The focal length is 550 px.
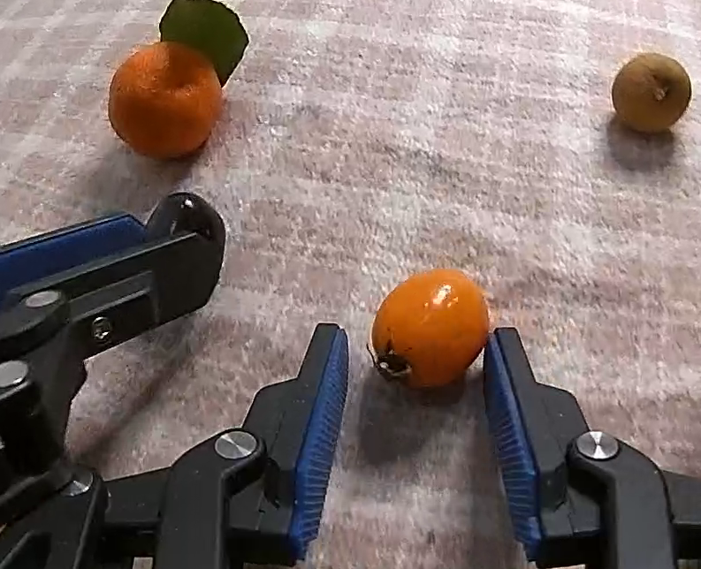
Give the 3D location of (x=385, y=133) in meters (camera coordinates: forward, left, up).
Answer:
(0.164, -0.011, 0.046)

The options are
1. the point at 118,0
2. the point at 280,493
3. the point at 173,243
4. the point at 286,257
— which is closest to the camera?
the point at 280,493

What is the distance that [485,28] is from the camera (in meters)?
0.19

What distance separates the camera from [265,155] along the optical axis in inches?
6.53

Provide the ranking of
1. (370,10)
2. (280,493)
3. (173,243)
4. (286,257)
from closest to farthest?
1. (280,493)
2. (173,243)
3. (286,257)
4. (370,10)

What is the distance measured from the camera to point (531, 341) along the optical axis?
0.422ft

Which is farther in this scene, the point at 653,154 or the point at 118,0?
the point at 118,0

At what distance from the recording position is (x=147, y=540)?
72mm

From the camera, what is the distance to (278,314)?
0.14 metres

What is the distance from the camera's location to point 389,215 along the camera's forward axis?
0.15 meters

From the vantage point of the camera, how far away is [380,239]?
0.15 metres

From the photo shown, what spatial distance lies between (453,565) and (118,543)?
68mm

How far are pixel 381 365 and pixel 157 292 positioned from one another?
0.05 m

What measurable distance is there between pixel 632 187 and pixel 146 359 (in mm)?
147

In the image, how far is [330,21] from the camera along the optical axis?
19.5 centimetres

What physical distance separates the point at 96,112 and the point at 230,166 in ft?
0.22

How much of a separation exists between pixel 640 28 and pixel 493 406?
0.573 feet

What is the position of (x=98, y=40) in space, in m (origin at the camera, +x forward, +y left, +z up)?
(0.208, 0.116, 0.104)

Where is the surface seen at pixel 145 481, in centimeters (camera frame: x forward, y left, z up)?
(8.0, 3.4, -3.3)

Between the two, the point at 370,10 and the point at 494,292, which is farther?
the point at 370,10

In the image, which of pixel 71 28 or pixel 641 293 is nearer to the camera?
pixel 641 293

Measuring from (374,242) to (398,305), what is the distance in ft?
0.11

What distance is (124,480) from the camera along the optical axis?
0.262 feet
